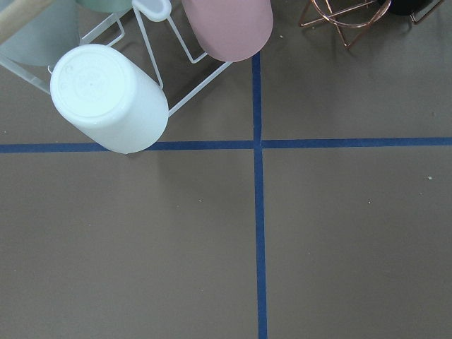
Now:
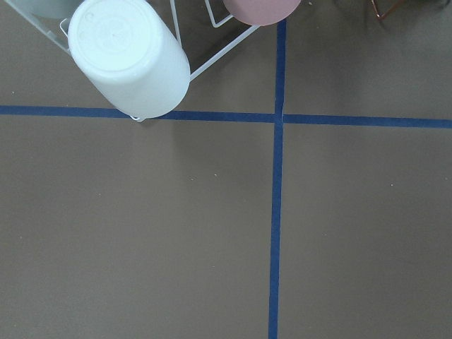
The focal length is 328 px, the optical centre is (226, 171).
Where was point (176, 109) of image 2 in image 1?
[159, 141]
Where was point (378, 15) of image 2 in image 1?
[345, 44]
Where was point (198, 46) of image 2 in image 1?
[179, 81]
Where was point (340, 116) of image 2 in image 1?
[316, 139]
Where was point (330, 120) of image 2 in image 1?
[306, 143]
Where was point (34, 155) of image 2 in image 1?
[26, 191]
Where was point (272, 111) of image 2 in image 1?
[251, 138]
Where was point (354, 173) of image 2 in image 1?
[332, 193]
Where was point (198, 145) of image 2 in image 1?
[182, 173]
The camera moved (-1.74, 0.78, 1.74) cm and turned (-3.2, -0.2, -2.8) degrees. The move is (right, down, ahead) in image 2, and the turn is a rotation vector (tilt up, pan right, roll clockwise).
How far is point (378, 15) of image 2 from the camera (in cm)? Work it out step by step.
Same point in image 1: (345, 44)
Lens distortion: small
Without the rotation = (345, 44) rotated by (3.2, 0.2, 2.8) degrees = (356, 28)
Shift in x = 356 - 378 = -22 px
Pixels from centre = 356 - 226 = 130 px
Depth = (focal length * move right - pixels from centre * move ahead) / shift = (328 * (-1.74) - 130 * 1.74) / (-22) = (-570.72 - 226.2) / (-22) = -796.92 / (-22) = 36.2 cm
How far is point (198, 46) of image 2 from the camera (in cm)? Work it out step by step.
Same point in image 1: (179, 81)
Lens distortion: small
Without the rotation = (179, 81) rotated by (3.2, 0.2, 2.8) degrees = (184, 59)
Shift in x = 184 - 198 = -14 px
Pixels from centre = 184 - 226 = -42 px
Depth = (focal length * move right - pixels from centre * move ahead) / shift = (328 * (-1.74) - (-42) * 1.74) / (-14) = (-570.72 - (-73.08)) / (-14) = -497.64 / (-14) = 35.5 cm
